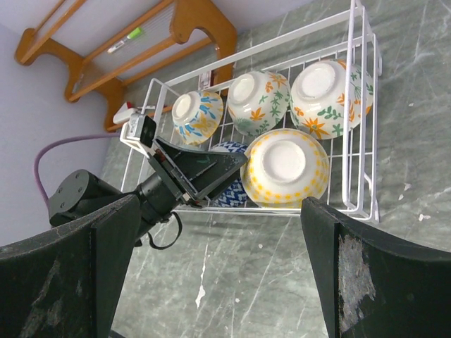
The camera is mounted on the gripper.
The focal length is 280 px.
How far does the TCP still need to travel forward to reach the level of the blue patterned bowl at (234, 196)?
0.156 metres
